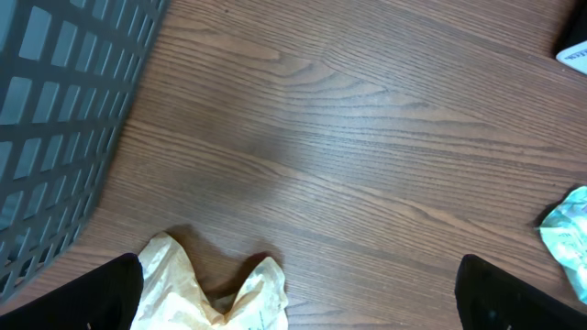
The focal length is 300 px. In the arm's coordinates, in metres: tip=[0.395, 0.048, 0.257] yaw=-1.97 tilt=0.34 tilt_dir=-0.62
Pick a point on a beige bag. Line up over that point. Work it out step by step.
Beige bag: pixel (176, 308)
Going straight down, the gripper lands at: (278, 166)
Offset right in the picture ≈ -0.108 m
Offset up in the picture ≈ -0.142 m
Picture right, in the arm's axes = (cos(yaw), sin(yaw)) = (cos(-1.97), sin(-1.97)) = (-0.389, -0.921)
Picture up, in the arm's axes = (-sin(yaw), cos(yaw)) = (0.921, -0.389)
Move = offset right × picture right + offset up × picture up = -0.108 × (-0.389, -0.921) + (-0.142) × (0.921, -0.389) = (-0.089, 0.155) m
Goal = tip + move = (0.395, 0.048) + (-0.089, 0.155) = (0.306, 0.203) m
Length of the move = √((-0.089)² + 0.155²) = 0.179 m
Lined up before moving (within 0.02 m)? 0.179 ≥ 0.02, so no
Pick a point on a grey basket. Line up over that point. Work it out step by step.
Grey basket: pixel (76, 42)
Going straight down, the gripper lands at: (278, 166)
Offset right in the picture ≈ -0.128 m
Offset up in the picture ≈ 0.098 m
Picture right, in the arm's axes = (cos(yaw), sin(yaw)) = (cos(-1.97), sin(-1.97)) = (-0.389, -0.921)
Picture up, in the arm's axes = (-sin(yaw), cos(yaw)) = (0.921, -0.389)
Move = offset right × picture right + offset up × picture up = -0.128 × (-0.389, -0.921) + 0.098 × (0.921, -0.389) = (0.140, 0.080) m
Goal = tip + move = (0.395, 0.048) + (0.140, 0.080) = (0.535, 0.128) m
Length of the move = √(0.140² + 0.080²) = 0.161 m
Lined up before moving (within 0.02 m)? 0.161 ≥ 0.02, so no
